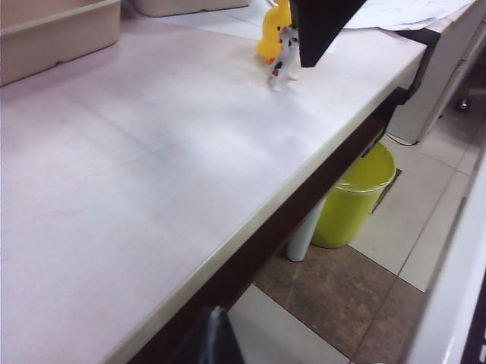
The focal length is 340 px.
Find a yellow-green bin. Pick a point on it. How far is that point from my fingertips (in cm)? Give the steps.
Where the fingertips would meet: pixel (215, 320), depth ≈ 9.5 cm
Yellow-green bin: pixel (351, 199), depth ≈ 88.8 cm
Ahead = object depth - fingertip depth = 88.8 - 9.5 = 79.3 cm
Right of the fingertips ≈ 27.3 cm
Down from the fingertips ≈ 0.4 cm
Straight-line distance = sqrt(ahead^2 + right^2 + down^2) = sqrt(79.3^2 + 27.3^2 + 0.4^2) = 83.9 cm
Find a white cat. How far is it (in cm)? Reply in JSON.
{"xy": [285, 60], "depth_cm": 31.4}
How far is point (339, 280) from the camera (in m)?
0.982
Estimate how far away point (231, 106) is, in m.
0.296
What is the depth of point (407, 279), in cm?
100.6
